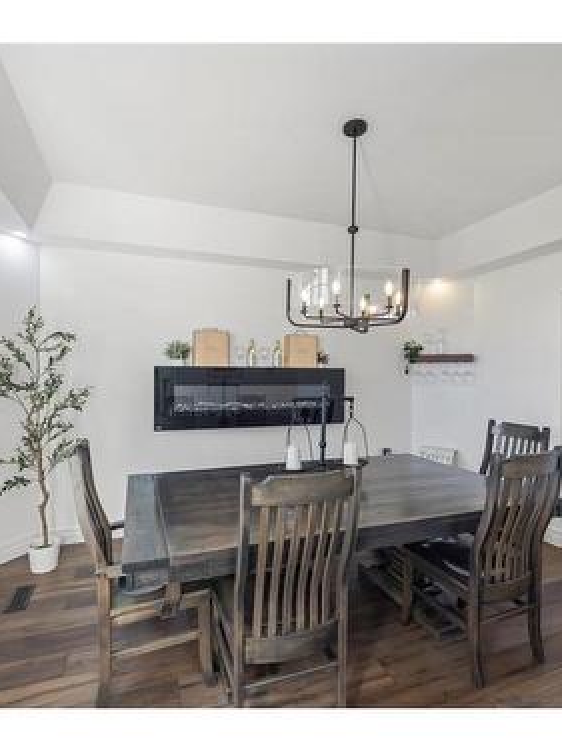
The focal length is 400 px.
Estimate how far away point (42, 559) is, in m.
2.77
